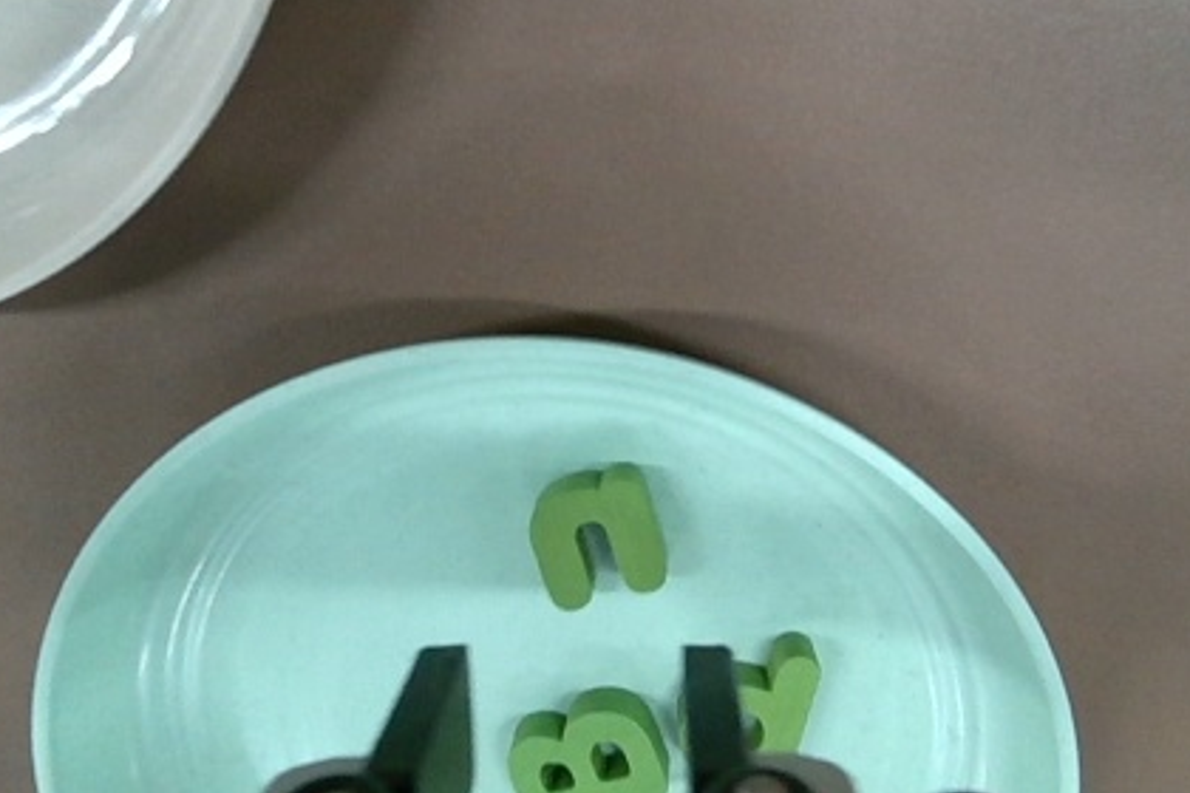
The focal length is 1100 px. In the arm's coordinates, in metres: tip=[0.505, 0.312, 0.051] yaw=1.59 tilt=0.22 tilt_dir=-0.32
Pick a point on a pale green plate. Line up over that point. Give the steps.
Pale green plate: pixel (335, 531)
Spot straight below the gripper: (603, 541)
Offset right in the picture ~ -0.053 m
Offset up in the picture ~ -0.002 m
Picture right, in the arm's axes = (cos(yaw), sin(yaw)) = (cos(1.59), sin(1.59)) = (-0.019, 1.000)
Picture up, in the arm's axes = (-sin(yaw), cos(yaw)) = (-1.000, -0.019)
Move = offset right * picture right + offset up * picture up = -0.053 * (-0.019, 1.000) + (-0.002) * (-1.000, -0.019) = (0.003, -0.053) m
Target = tip + move = (0.505, 0.312) + (0.003, -0.053) = (0.508, 0.259) m
Length of the move = sqrt(0.003**2 + (-0.053)**2) = 0.053 m
Lined up before moving (within 0.02 m)? 0.053 >= 0.02, so no
